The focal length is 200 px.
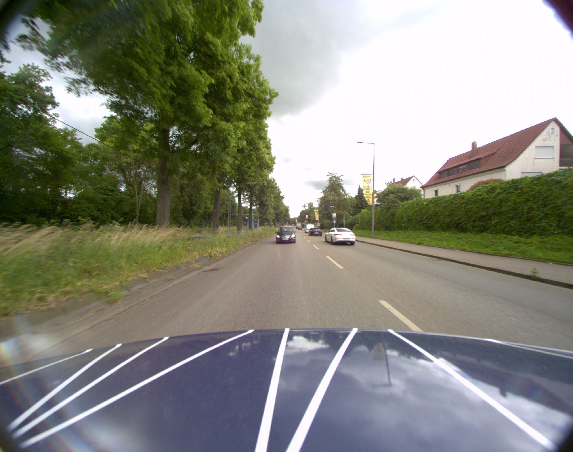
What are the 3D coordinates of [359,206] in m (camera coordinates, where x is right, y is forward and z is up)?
(15.36, 42.80, 4.57)

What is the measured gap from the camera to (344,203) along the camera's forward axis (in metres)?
45.8

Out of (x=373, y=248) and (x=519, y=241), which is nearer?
(x=519, y=241)

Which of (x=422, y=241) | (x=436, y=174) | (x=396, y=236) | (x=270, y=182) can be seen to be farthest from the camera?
(x=436, y=174)

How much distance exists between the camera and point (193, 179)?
980 centimetres

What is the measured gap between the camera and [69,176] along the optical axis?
1935cm

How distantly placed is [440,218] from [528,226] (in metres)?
5.95

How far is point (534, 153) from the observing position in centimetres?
2088

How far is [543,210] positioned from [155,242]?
53.2 ft

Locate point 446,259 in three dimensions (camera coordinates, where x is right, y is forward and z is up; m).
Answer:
(7.24, 9.17, -1.43)

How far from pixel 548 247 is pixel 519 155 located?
2023cm

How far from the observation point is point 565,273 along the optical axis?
6.32 m

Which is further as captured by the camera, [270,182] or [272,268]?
[270,182]

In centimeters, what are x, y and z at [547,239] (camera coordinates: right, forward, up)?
(1163, 901, -52)

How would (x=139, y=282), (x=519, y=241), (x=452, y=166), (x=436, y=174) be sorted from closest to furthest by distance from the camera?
(x=139, y=282), (x=519, y=241), (x=452, y=166), (x=436, y=174)

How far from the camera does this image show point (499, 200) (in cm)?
1099

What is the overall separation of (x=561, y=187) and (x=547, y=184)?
568 mm

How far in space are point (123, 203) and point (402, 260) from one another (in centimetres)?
3248

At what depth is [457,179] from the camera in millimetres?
26671

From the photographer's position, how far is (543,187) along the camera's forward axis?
917 cm

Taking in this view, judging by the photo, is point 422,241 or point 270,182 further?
point 270,182

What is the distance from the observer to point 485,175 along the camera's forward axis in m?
23.2

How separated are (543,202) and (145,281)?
16070mm
